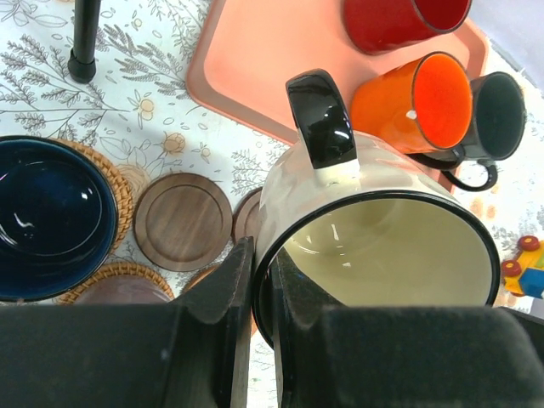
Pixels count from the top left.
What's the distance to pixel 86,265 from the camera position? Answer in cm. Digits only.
20.0

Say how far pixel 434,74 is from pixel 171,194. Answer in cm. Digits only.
27.5

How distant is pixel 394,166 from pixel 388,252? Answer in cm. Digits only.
6.3

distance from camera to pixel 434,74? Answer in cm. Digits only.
32.0

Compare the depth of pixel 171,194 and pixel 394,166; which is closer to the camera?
pixel 394,166

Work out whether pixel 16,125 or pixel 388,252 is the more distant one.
pixel 16,125

